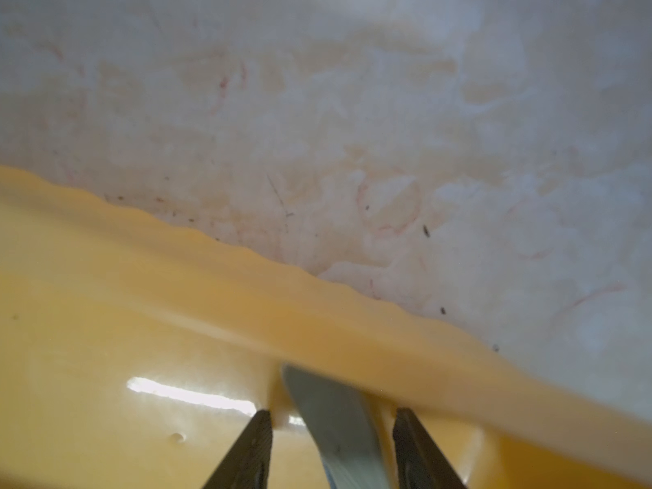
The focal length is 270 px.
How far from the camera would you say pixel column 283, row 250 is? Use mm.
Pixel column 283, row 250 sits about 91 mm away.
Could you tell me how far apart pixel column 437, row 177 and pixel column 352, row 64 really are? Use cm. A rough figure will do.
I'd say 4 cm.
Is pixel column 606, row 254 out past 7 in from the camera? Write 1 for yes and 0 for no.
0
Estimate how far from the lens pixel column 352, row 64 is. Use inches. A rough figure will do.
Pixel column 352, row 64 sits about 3 in away.
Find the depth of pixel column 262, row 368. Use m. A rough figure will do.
Roughly 0.09 m.
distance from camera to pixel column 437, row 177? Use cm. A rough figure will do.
Roughly 9 cm from the viewpoint.
